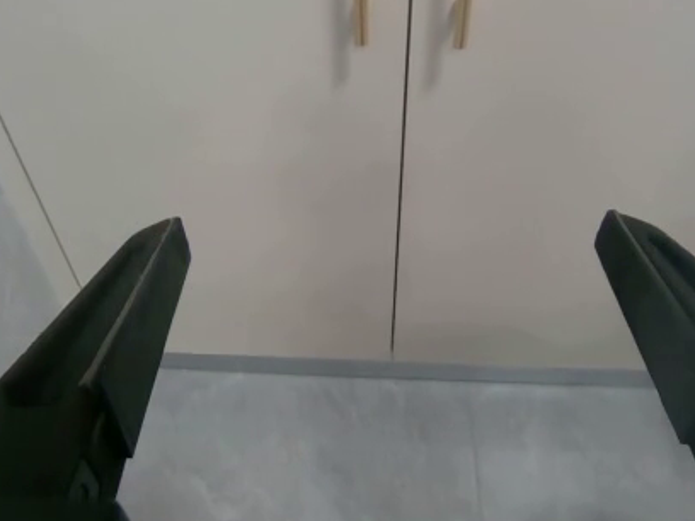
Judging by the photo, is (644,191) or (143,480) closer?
(644,191)

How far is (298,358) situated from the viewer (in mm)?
657

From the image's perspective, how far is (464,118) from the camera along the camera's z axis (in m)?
0.431

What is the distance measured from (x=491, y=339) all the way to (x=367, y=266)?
6.76 inches

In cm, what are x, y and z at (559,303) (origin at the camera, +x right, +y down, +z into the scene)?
(21.6, 4.4, 56.4)

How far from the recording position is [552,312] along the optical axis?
0.573m

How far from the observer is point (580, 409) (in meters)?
0.765

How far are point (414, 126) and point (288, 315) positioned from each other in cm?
25.5

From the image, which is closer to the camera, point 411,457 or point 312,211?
point 312,211

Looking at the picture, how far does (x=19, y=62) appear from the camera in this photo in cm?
42.5

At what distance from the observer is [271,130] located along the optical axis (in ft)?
1.471

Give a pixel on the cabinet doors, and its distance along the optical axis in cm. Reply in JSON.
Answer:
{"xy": [414, 148], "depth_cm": 45.1}

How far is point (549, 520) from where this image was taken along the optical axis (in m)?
0.671

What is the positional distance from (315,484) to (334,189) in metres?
0.415

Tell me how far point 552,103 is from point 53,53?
1.234 ft

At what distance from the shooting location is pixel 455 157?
0.455 meters

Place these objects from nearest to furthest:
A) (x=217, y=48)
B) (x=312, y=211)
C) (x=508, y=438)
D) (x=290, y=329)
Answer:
1. (x=217, y=48)
2. (x=312, y=211)
3. (x=290, y=329)
4. (x=508, y=438)

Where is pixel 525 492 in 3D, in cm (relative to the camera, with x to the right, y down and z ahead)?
(22.2, 28.9, 69.2)
